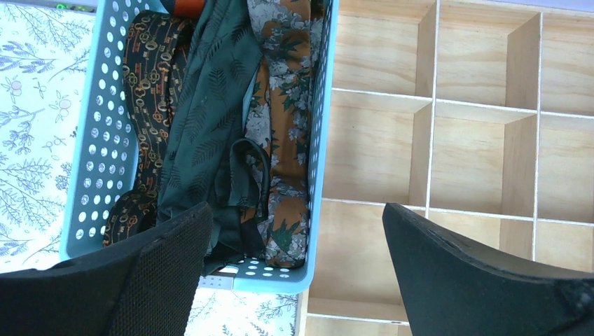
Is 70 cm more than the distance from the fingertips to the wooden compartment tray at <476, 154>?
Yes
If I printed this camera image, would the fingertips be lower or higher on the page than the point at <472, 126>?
Lower
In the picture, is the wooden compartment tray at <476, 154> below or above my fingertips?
Above
